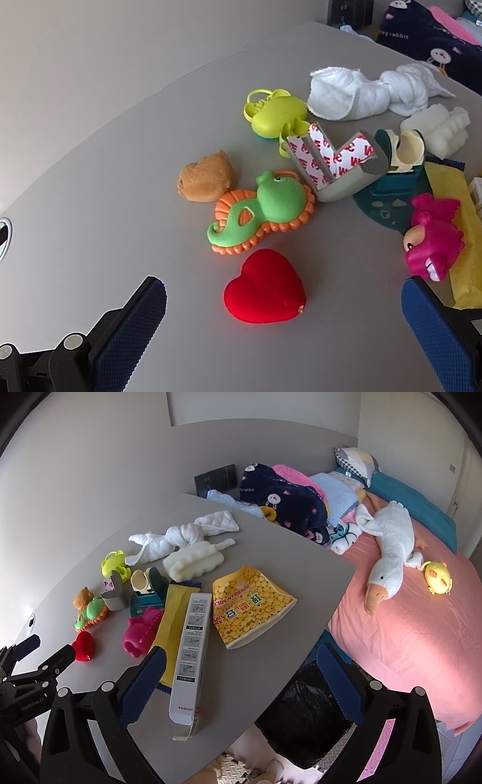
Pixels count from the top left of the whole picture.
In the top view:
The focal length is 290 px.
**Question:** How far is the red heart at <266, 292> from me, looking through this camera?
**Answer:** 16 cm

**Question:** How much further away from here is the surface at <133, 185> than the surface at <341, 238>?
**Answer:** 5 cm

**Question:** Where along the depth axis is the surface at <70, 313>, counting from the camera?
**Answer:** 18 cm

